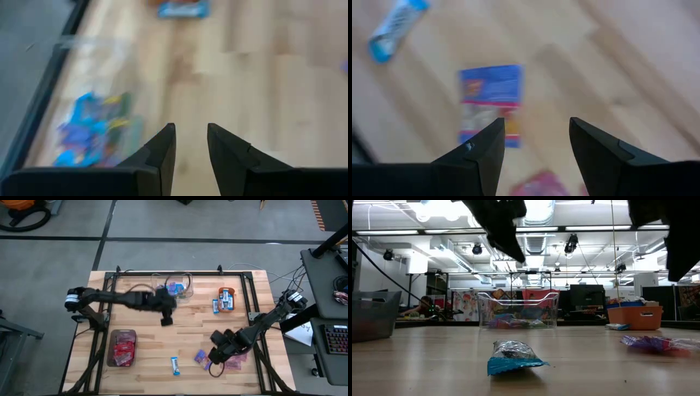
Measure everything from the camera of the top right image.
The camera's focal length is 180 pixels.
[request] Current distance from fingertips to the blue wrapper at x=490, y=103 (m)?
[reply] 0.101
